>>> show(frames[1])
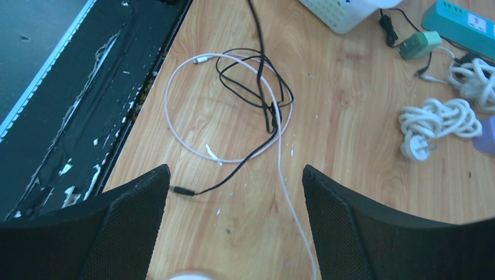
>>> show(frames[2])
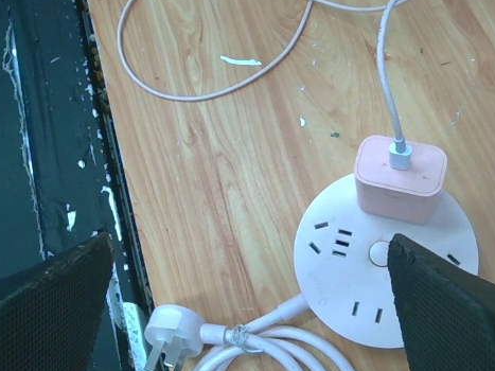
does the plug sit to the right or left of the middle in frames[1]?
right
